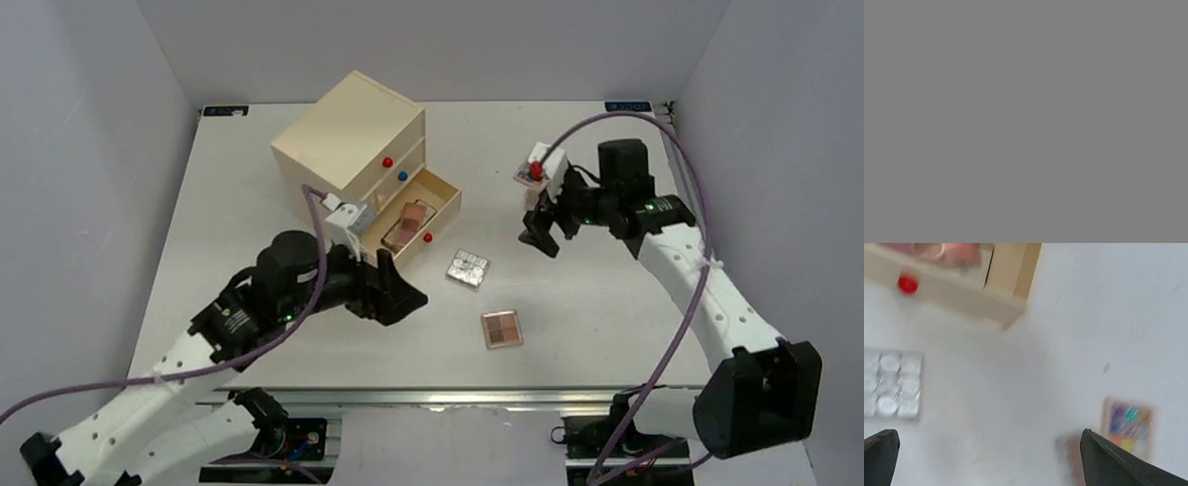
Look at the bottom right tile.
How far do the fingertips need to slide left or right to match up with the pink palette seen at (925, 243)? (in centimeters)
It comes to 7.1 centimeters left.
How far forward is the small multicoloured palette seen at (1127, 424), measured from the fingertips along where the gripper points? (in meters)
The small multicoloured palette seen at (1127, 424) is 0.151 meters ahead.
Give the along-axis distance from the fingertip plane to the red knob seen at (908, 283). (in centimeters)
I'd say 19.9 centimeters.
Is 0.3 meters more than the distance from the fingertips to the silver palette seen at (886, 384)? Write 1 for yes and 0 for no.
1
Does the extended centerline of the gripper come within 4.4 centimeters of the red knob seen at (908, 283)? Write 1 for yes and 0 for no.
0
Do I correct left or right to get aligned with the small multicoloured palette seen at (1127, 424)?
Pretty sure it's right.
